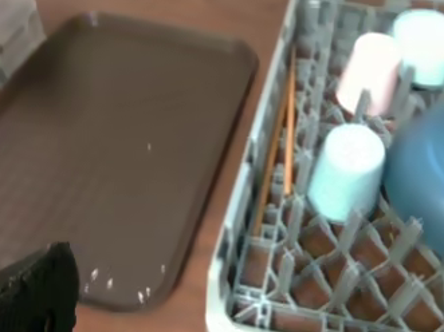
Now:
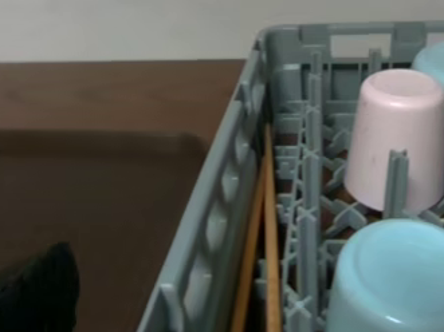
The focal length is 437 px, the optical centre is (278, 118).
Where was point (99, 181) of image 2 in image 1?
[182, 63]
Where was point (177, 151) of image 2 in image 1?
[231, 50]
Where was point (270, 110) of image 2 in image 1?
[296, 33]
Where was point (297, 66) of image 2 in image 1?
[318, 2]
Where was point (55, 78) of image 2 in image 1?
out of view
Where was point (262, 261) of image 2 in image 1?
[284, 129]
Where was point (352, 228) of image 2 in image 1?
[334, 118]
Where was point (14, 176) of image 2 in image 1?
[125, 50]
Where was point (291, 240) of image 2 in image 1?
[301, 119]
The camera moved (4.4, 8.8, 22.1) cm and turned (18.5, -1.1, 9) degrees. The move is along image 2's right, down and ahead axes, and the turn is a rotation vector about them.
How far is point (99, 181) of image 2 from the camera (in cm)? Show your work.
Same point in image 1: (182, 63)
Lens distortion: small
Without the rotation = (182, 63) rotated by (-18.5, 1.1, -9) degrees = (193, 220)
Shift in x = 193 - 99 = 94 px
Pixels from centre = 193 - 278 = -85 px
Depth = (focal length × move right - pixels from centre × move ahead) / shift = (437 × 4.4 - (-85) × 22.1) / 94 = (1922.8 - (-1878.5)) / 94 = 3801.3 / 94 = 40.4 cm
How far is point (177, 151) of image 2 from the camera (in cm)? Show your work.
Same point in image 1: (231, 50)
Lens distortion: small
Without the rotation = (231, 50) rotated by (-18.5, 1.1, -9) degrees = (240, 199)
Shift in x = 240 - 177 = 63 px
Pixels from centre = 240 - 278 = -38 px
Depth = (focal length × move right - pixels from centre × move ahead) / shift = (437 × 4.4 - (-38) × 22.1) / 63 = (1922.8 - (-839.8)) / 63 = 2762.6 / 63 = 43.9 cm
